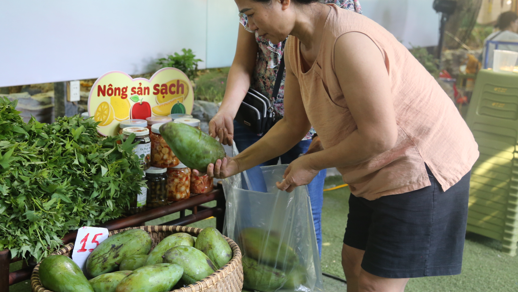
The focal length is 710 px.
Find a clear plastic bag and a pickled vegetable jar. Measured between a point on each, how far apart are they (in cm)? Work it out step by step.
Clear plastic bag: at (274, 235), depth ≈ 185.0 cm
Pickled vegetable jar: at (161, 150), depth ≈ 197.9 cm
Offset across the image ≈ 37.3 cm
Depth offset = 197.9 - 185.0 = 12.9 cm
Distance = sqrt(offset across the image^2 + depth offset^2) = sqrt(37.3^2 + 12.9^2) = 39.5 cm
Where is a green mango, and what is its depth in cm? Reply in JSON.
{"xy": [149, 280], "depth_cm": 149.9}
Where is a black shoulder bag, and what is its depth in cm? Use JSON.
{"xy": [260, 107], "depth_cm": 202.9}
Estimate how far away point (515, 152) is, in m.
2.786
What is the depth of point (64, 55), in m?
2.324
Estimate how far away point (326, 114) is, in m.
1.617
